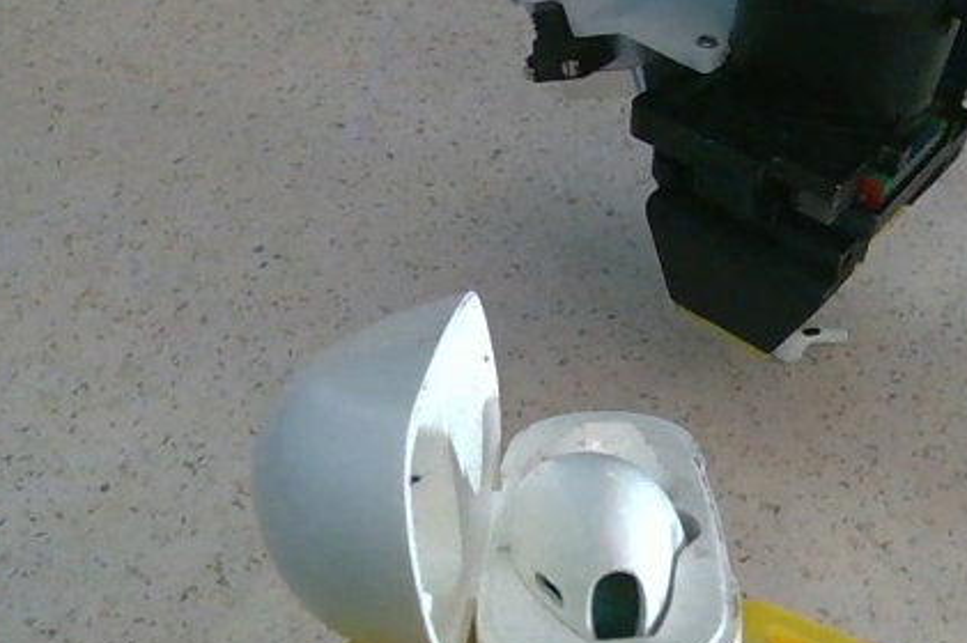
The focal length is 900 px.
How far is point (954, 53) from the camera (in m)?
0.254
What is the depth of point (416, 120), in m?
0.412
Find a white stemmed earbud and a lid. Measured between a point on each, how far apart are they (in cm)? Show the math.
White stemmed earbud: pixel (596, 533), depth ≈ 6.7 cm
Lid: pixel (377, 446), depth ≈ 6.2 cm
Offset across the image ≈ 1.7 cm
Depth offset = 6.7 - 6.2 = 0.5 cm
Distance = √(offset across the image² + depth offset²) = √(1.7² + 0.5²) = 1.8 cm
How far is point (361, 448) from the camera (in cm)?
6.2
